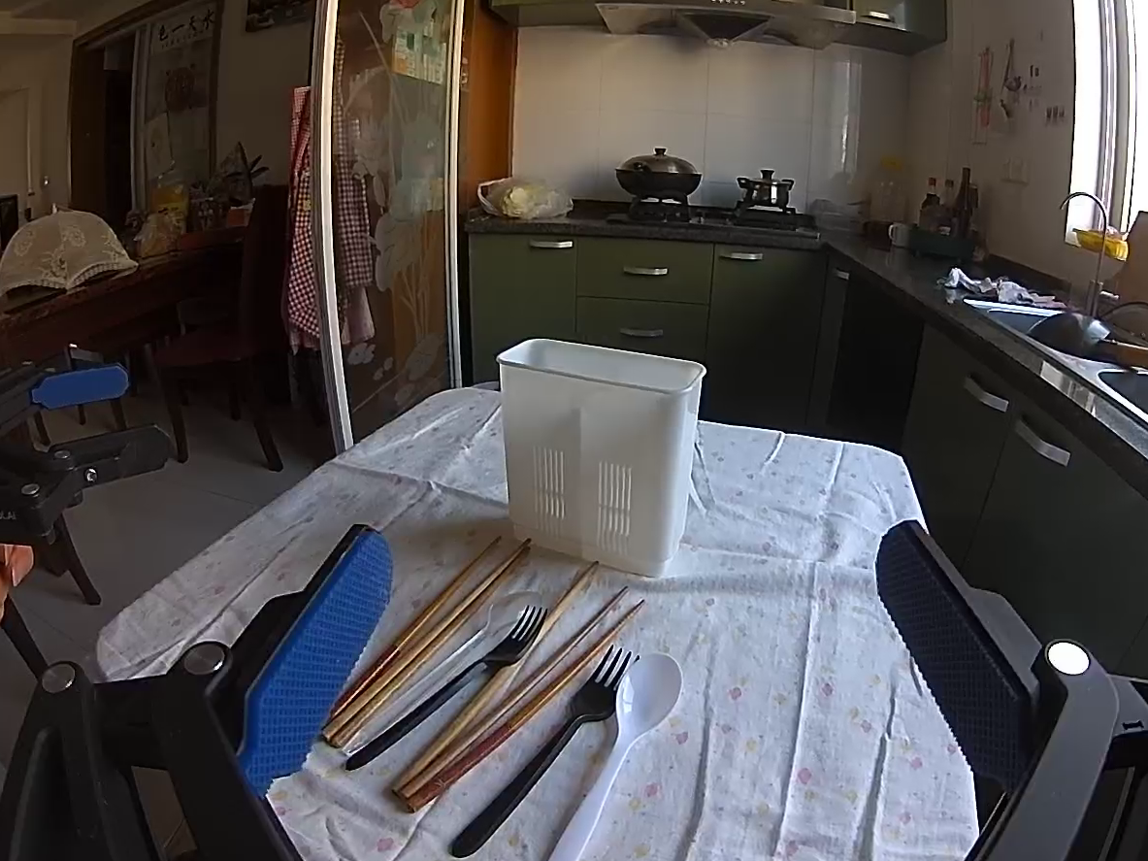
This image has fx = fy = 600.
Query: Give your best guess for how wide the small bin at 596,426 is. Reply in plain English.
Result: Best guess: 14.1 centimetres.
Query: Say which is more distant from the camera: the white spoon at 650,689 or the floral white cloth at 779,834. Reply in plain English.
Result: It's the white spoon.
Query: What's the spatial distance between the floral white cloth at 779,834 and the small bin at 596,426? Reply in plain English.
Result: My estimate is 28.5 centimetres.
